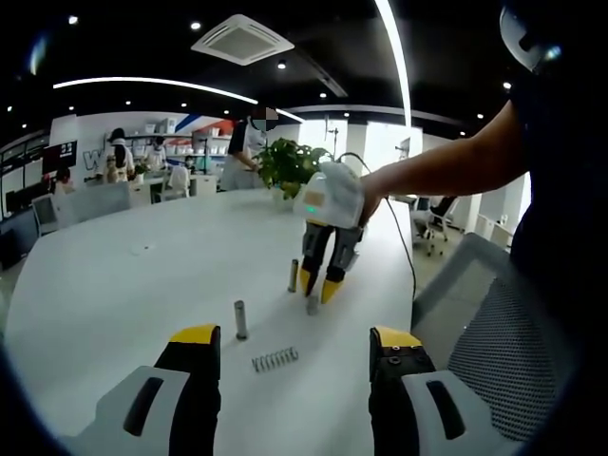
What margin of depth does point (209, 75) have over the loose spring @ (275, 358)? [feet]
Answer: Approximately 8.8 feet.
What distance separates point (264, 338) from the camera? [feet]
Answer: Point (264, 338) sits about 0.8 feet away.
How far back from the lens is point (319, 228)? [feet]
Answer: Point (319, 228) sits about 1.0 feet away.
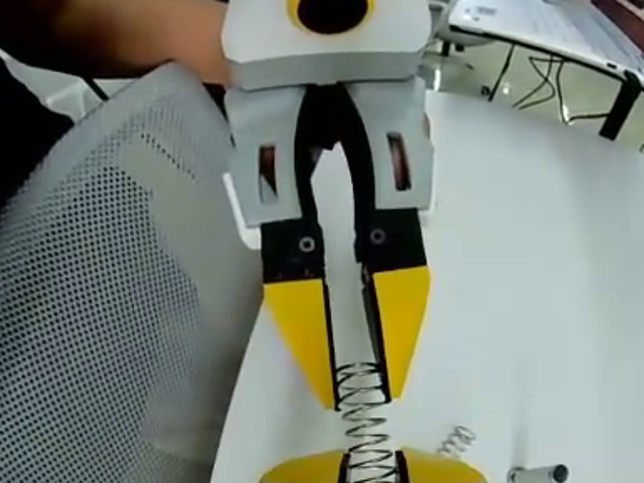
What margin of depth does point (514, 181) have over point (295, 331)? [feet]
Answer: Approximately 0.7 feet.
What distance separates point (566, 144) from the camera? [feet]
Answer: Point (566, 144) sits about 1.3 feet away.
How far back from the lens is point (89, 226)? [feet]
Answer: Point (89, 226) sits about 0.6 feet away.
